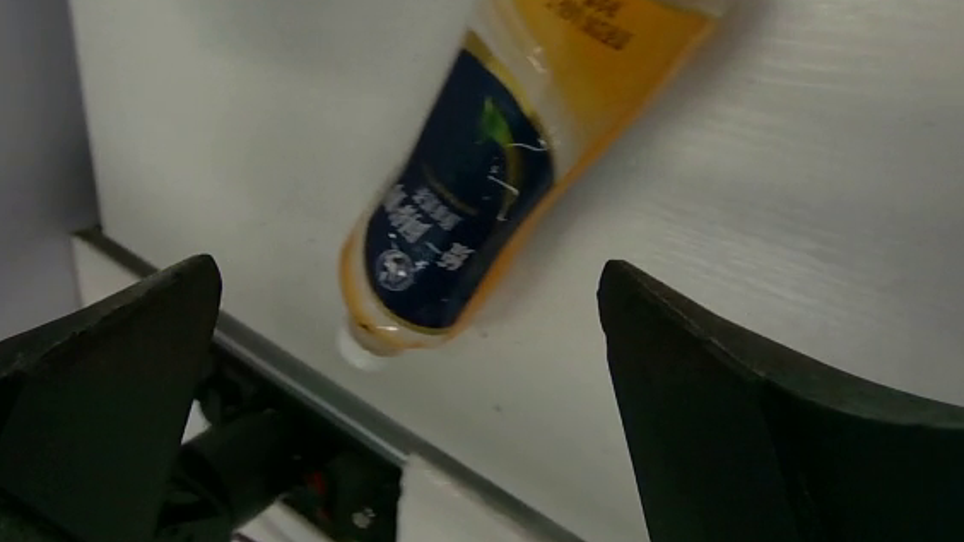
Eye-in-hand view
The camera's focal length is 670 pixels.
<question>How far to the left or right of where the gripper is pointing is the orange-yellow bottle at <593, 5> in centimeters?</question>
<answer>4.7 centimetres to the right</answer>
<question>Along the approach direction, how far must the gripper still advance to reach the orange-yellow bottle at <593, 5> in centimeters?</question>
<answer>about 6.7 centimetres</answer>
